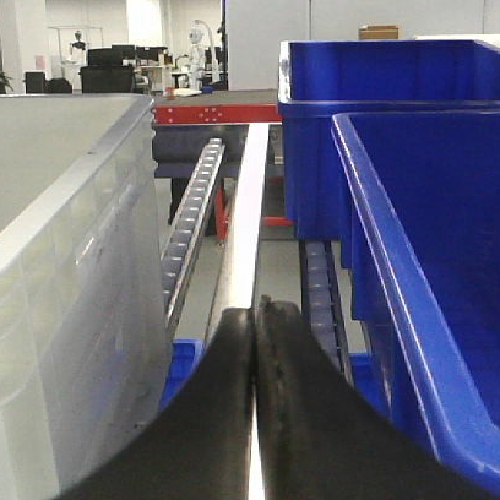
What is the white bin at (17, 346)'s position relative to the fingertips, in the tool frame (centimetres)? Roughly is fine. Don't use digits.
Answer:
left by nine centimetres, down by six centimetres, forward by nine centimetres
